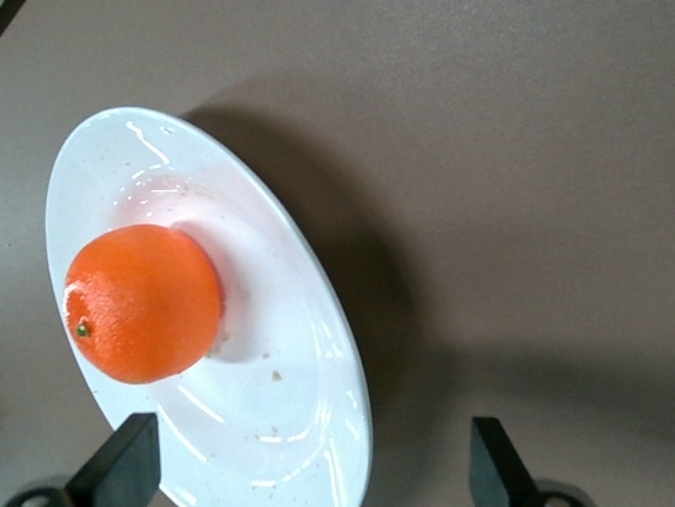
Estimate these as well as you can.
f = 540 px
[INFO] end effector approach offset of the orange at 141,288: 7cm
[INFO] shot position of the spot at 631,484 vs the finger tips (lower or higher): lower
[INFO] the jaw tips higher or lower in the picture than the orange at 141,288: lower
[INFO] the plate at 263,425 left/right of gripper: left
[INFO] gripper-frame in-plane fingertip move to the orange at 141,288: 8cm to the left; 3cm up
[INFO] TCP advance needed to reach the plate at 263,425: 11cm
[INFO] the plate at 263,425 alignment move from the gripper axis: 4cm to the left; 5cm down
